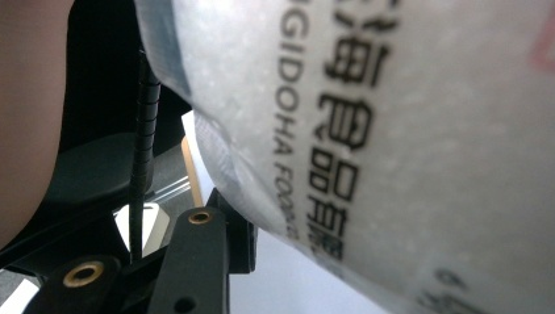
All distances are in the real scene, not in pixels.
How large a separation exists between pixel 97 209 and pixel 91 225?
28mm

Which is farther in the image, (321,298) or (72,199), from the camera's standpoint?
(72,199)

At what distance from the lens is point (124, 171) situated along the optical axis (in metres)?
0.238

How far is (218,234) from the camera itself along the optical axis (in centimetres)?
7.8

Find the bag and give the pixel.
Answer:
(367, 145)

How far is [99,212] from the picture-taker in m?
0.232

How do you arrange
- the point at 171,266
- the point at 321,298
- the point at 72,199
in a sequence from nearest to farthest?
1. the point at 171,266
2. the point at 321,298
3. the point at 72,199

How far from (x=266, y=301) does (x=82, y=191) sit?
0.556 feet

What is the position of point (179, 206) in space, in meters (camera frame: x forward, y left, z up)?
(1.214, 0.417, -0.213)

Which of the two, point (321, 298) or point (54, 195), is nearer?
point (321, 298)

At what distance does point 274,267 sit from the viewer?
0.692 ft

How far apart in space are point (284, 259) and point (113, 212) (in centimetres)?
15.2

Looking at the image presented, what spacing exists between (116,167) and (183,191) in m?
1.071

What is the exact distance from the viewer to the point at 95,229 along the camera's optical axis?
0.249m

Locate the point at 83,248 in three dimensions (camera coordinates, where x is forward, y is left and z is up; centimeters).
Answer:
(25.6, 17.5, -8.3)

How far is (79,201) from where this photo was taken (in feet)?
0.735

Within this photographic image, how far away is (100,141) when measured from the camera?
27.8cm

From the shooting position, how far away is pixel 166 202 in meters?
1.243
